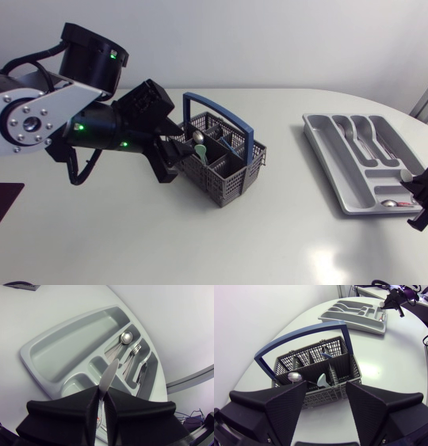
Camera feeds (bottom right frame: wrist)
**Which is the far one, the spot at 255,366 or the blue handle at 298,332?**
It would be the spot at 255,366.

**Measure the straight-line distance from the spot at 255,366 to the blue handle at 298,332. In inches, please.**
Around 19.7 in.

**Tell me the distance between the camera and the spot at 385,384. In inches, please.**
Roughly 10.9 in from the viewpoint.

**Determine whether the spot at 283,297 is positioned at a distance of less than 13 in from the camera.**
No.

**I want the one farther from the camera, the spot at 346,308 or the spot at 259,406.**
Probably the spot at 346,308.

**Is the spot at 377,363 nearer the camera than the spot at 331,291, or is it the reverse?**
The spot at 377,363, it seems.

